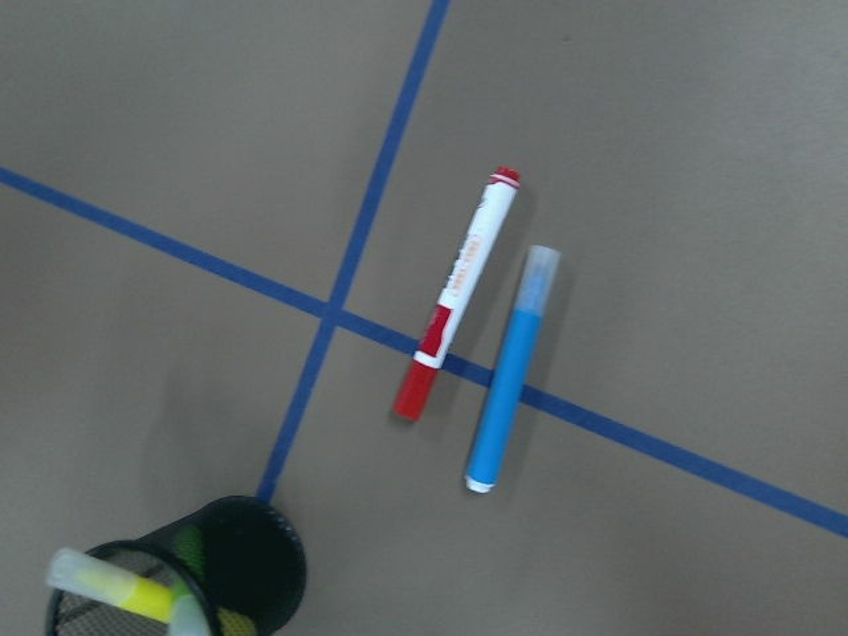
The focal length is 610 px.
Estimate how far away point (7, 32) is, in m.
0.415
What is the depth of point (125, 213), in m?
0.388
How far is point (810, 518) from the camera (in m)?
0.294
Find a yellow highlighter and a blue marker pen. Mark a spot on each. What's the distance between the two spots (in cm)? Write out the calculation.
Yellow highlighter: pixel (74, 573), depth ≈ 25.6 cm
Blue marker pen: pixel (543, 259), depth ≈ 32.0 cm
Difference in the image plane ≈ 25.1 cm
Depth difference = 32.0 − 25.6 = 6.4 cm
Straight-line distance = √(difference in the image plane² + depth difference²) = √(25.1² + 6.4²) = 25.9 cm
